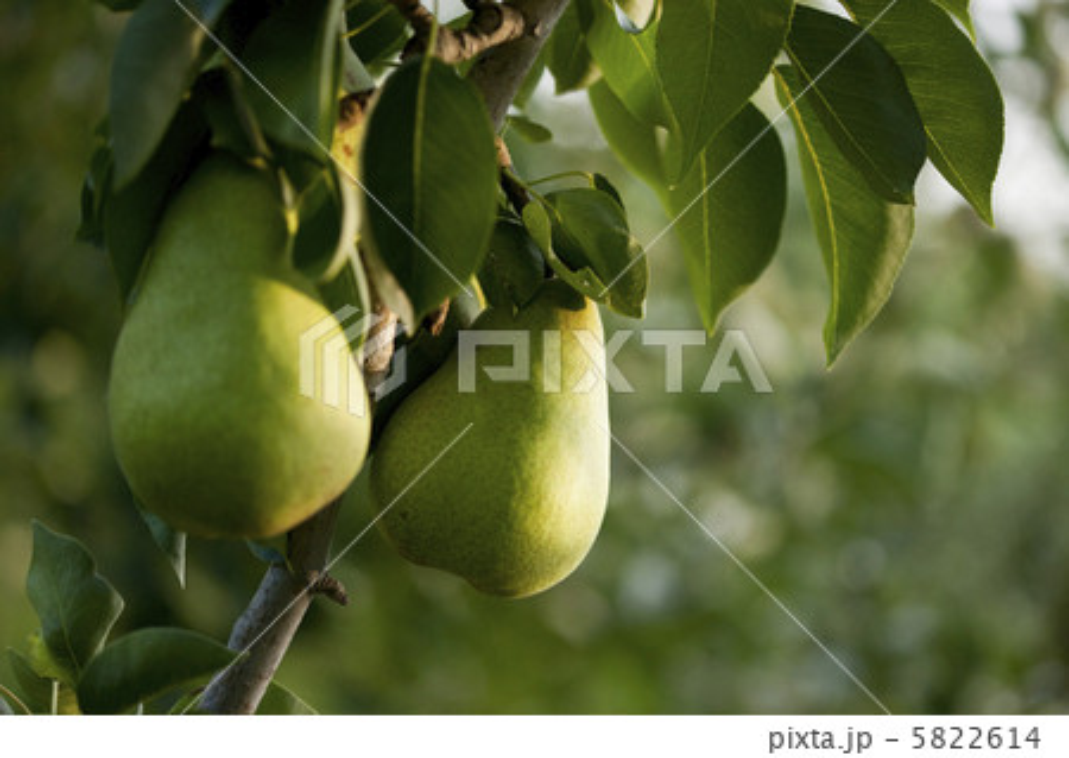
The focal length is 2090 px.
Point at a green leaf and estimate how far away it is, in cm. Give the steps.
Pixel: (846, 224)
Endpoints: (796, 72), (870, 321)
Size in the image = √((870 - 796)² + (321 - 72)²) = 260 px
Physical size ≈ 8.2 cm
Distance from the camera = focal length · physical size / size in the image = 2090 · 8.2 / 260 = 65.9 cm
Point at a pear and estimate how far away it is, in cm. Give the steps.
Pixel: (229, 369)
Endpoints: (210, 160), (243, 535)
Size in the image = √((243 - 210)² + (535 - 160)²) = 376 px
Physical size ≈ 9.2 cm
Distance from the camera = focal length · physical size / size in the image = 2090 · 9.2 / 376 = 51.1 cm
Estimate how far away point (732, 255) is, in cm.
67.1
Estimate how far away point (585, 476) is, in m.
0.647
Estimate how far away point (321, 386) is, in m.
0.512
